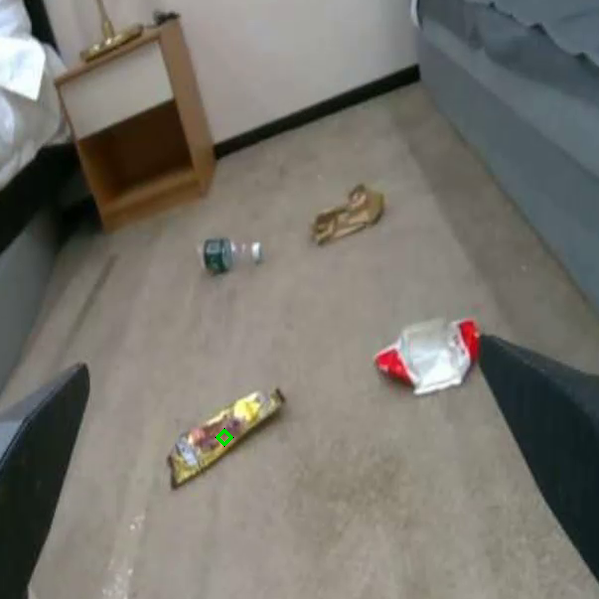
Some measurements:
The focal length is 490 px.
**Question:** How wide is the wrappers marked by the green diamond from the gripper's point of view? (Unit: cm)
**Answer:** 6.3 cm

